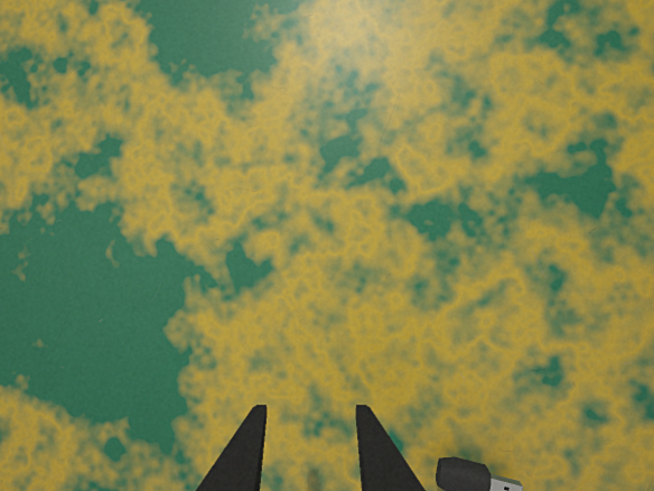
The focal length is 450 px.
Prompt: What depth would a depth sensor at the camera report for the plug at column 476, row 482? (Unit: cm) A rough figure will do.
Response: 17

Prompt: camera to the surface at column 62, row 290 distance pls
(Unit: cm) A rough figure will do.
Response: 21

Prompt: Estimate, in the real 3D scene, the distance from the plug at column 476, row 482 to the surface at column 362, row 49. (Unit: cm) A rough figure will do.
Response: 18

Prompt: Distance from the surface at column 62, row 290 to the surface at column 519, row 391? (Unit: cm) A rough figure will do.
Response: 20

Prompt: What's the camera's distance to the surface at column 346, row 253? (Unit: cm) A rough figure will do.
Response: 19

Prompt: depth of the surface at column 461, row 300
(Unit: cm) A rough figure will do.
Response: 18

